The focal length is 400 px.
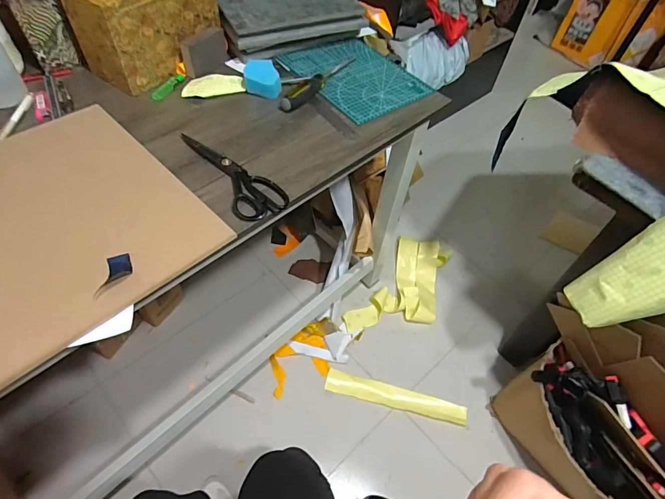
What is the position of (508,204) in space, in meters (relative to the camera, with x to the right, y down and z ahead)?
(0.793, -0.203, 1.807)

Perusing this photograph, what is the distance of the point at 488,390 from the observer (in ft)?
3.964

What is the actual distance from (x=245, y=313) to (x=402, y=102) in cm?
81.3

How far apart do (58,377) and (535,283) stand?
70.28 inches

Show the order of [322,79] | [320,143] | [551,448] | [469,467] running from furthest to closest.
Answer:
[469,467] → [551,448] → [322,79] → [320,143]

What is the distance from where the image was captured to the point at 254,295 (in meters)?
1.319

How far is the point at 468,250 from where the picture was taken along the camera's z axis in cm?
195.8

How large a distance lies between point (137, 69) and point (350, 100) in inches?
15.91

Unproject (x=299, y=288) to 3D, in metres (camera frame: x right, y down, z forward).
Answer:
(-0.109, 0.130, 1.327)

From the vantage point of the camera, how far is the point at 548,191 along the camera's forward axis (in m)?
1.665

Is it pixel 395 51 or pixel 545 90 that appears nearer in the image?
pixel 545 90

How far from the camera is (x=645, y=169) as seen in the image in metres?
0.714

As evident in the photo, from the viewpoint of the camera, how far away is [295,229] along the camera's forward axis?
1.483 meters

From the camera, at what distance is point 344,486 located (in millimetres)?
1037

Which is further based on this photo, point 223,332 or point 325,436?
point 223,332

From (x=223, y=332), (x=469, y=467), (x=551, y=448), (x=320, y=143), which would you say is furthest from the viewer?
(x=223, y=332)

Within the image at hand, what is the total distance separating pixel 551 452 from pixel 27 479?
127.3 centimetres

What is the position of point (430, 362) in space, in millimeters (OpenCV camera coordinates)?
(303, 350, 1239)

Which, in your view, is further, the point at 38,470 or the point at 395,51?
the point at 395,51

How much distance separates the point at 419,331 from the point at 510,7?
1.402 meters

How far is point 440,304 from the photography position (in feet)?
4.407

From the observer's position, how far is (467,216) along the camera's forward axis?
193.2cm

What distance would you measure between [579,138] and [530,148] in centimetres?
101.2
